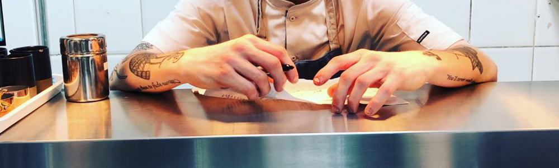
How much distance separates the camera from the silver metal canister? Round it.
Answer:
~4 feet
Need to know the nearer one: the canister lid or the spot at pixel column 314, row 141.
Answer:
The spot at pixel column 314, row 141
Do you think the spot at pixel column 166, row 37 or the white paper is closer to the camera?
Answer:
The white paper
